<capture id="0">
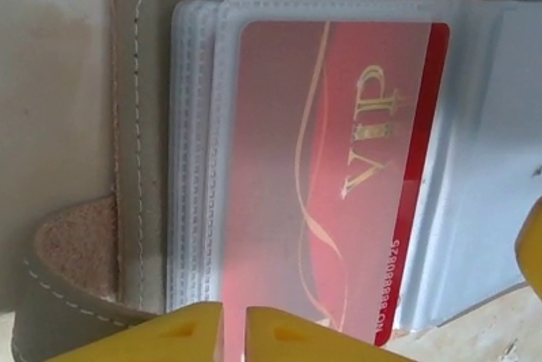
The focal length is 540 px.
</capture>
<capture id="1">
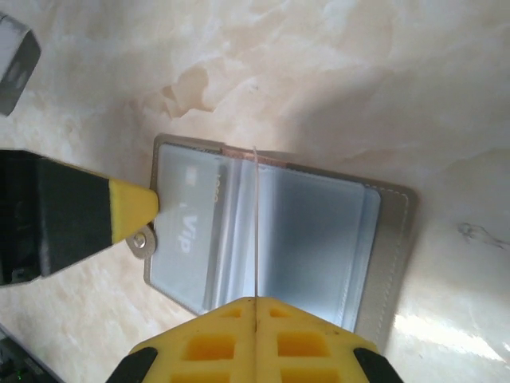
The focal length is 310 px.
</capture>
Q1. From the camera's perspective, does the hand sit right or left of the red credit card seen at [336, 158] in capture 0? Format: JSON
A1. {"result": "left"}

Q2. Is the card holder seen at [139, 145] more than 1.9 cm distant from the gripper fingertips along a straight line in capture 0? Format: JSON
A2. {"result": true}

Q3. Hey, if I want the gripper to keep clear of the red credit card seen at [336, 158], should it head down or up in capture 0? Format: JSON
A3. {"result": "down"}

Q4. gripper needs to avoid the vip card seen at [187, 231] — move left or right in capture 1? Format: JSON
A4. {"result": "right"}

